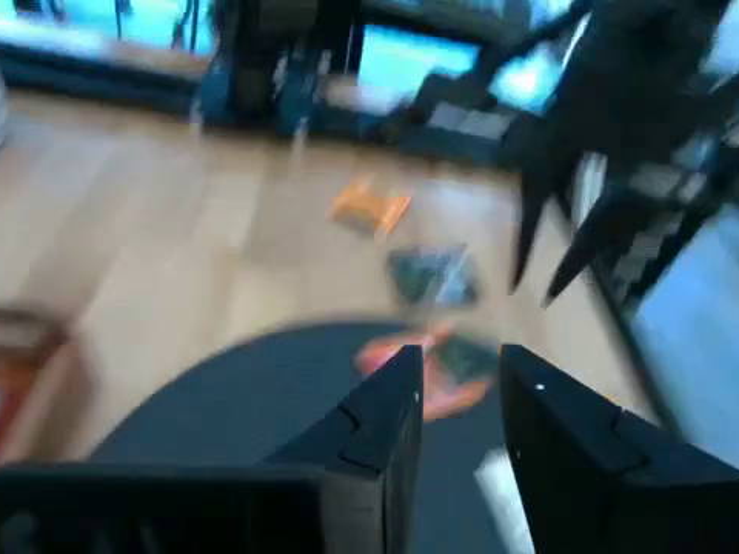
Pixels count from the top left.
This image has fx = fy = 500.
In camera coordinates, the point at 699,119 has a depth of 7.8 in.
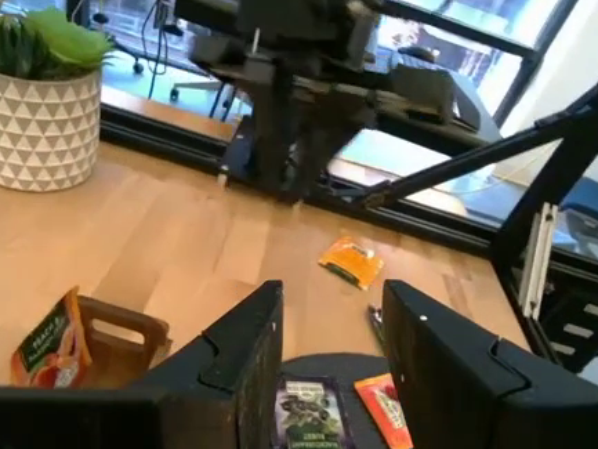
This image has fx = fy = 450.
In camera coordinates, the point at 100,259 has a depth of 16.8 in.
